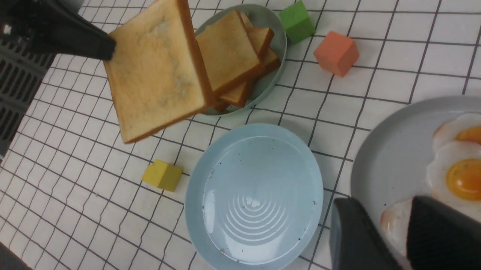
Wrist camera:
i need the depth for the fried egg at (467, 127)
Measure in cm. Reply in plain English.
33.8 centimetres, roughly.
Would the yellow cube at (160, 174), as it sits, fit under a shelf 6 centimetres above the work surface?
Yep.
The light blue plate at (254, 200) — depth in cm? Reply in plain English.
Roughly 42.8 centimetres from the viewpoint.
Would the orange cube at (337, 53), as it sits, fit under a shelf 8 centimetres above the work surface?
Yep.
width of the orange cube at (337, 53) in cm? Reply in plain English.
Just about 4.8 centimetres.
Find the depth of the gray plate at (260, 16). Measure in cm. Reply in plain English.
It's 51.2 centimetres away.
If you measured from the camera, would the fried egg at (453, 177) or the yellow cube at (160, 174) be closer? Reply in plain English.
The fried egg, it seems.
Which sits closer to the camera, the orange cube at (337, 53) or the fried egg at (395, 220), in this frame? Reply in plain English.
The fried egg, it seems.
